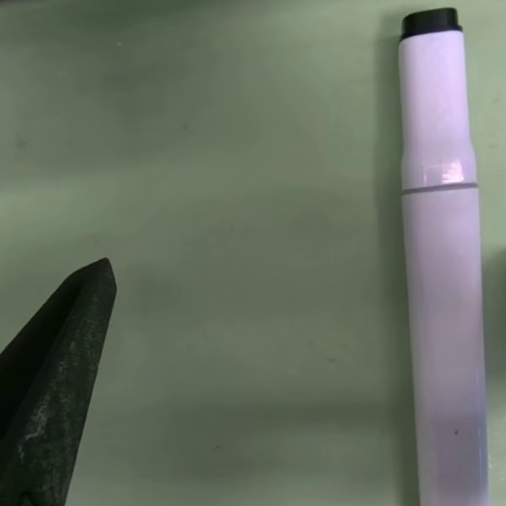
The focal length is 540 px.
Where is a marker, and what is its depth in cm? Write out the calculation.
Pixel: (440, 284)
Opposite edges: (407, 296), (482, 293)
Apparent size = √((482 - 407)² + (296 - 293)²) = 75 px
Real size ≈ 1.5 cm
Distance = focal length × real size / apparent size = 540 × 1.5 / 75 = 10.8 cm
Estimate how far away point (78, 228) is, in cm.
13.5
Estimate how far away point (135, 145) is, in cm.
12.9
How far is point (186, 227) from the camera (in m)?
0.131
